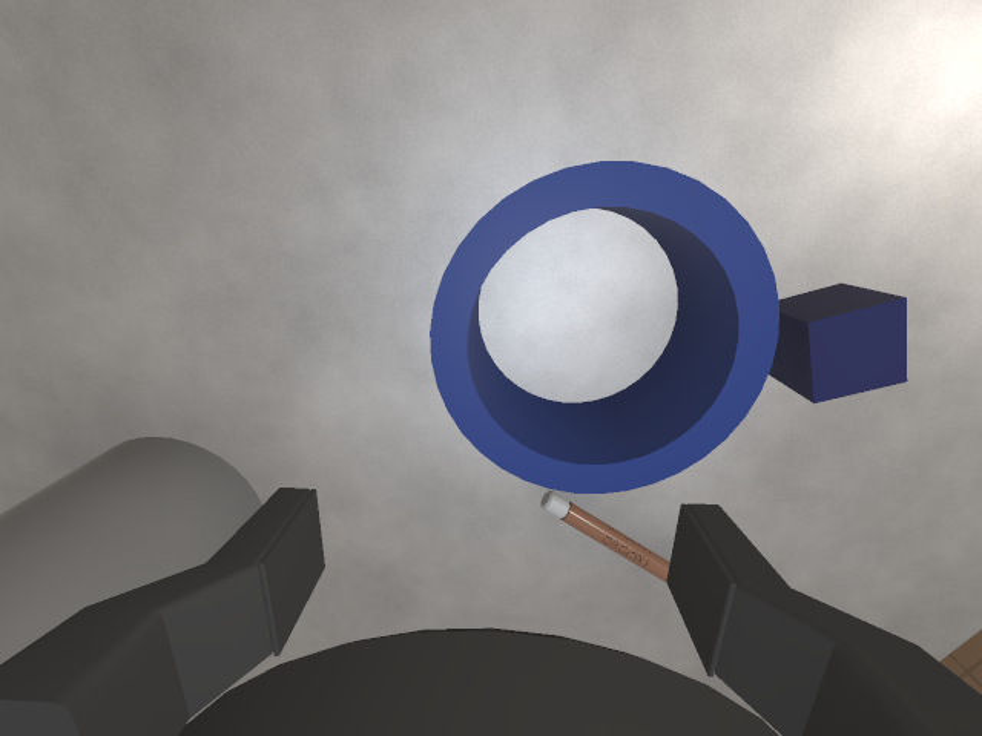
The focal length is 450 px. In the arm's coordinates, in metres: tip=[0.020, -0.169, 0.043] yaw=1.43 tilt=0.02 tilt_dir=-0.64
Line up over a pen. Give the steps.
Pen: at (605, 534)
Going straight down, the gripper lands at: (499, 463)
Offset right in the picture ≈ 0.046 m
Offset up in the picture ≈ -0.057 m
Picture right, in the arm's axes = (cos(yaw), sin(yaw)) = (cos(1.43), sin(1.43)) = (0.140, 0.990)
Picture up, in the arm's axes = (-sin(yaw), cos(yaw)) = (-0.990, 0.140)
Move = offset right × picture right + offset up × picture up = 0.046 × (0.140, 0.990) + (-0.057) × (-0.990, 0.140) = (0.063, 0.038) m
Target = tip + move = (0.020, -0.169) + (0.063, 0.038) = (0.083, -0.131) m
Distance to move = √(0.063² + 0.038²) = 0.074 m
Lined up already (within 0.02 m)? 0.074 ≥ 0.02, so no
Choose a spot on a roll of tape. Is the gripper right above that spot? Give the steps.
Roll of tape: at (680, 382)
Going straight down, the gripper lands at: (499, 463)
Offset right in the picture ≈ 0.061 m
Offset up in the picture ≈ 0.022 m
Picture right, in the arm's axes = (cos(yaw), sin(yaw)) = (cos(1.43), sin(1.43)) = (0.140, 0.990)
Picture up, in the arm's axes = (-sin(yaw), cos(yaw)) = (-0.990, 0.140)
Move = offset right × picture right + offset up × picture up = 0.061 × (0.140, 0.990) + 0.022 × (-0.990, 0.140) = (-0.013, 0.063) m
Target = tip + move = (0.020, -0.169) + (-0.013, 0.063) = (0.007, -0.106) m
Distance to move = √((-0.013)² + 0.063²) = 0.064 m
Lined up (within 0.02 m)? 0.064 ≥ 0.02, so no
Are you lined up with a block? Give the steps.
Block: at (841, 342)
Going straight down, the gripper lands at: (499, 463)
Offset right in the picture ≈ 0.108 m
Offset up in the picture ≈ 0.038 m
Picture right, in the arm's axes = (cos(yaw), sin(yaw)) = (cos(1.43), sin(1.43)) = (0.140, 0.990)
Picture up, in the arm's axes = (-sin(yaw), cos(yaw)) = (-0.990, 0.140)
Move = offset right × picture right + offset up × picture up = 0.108 × (0.140, 0.990) + 0.038 × (-0.990, 0.140) = (-0.022, 0.112) m
Target = tip + move = (0.020, -0.169) + (-0.022, 0.112) = (-0.002, -0.057) m
Distance to move = √((-0.022)² + 0.112²) = 0.114 m
Lined up (within 0.02 m)? 0.114 ≥ 0.02, so no
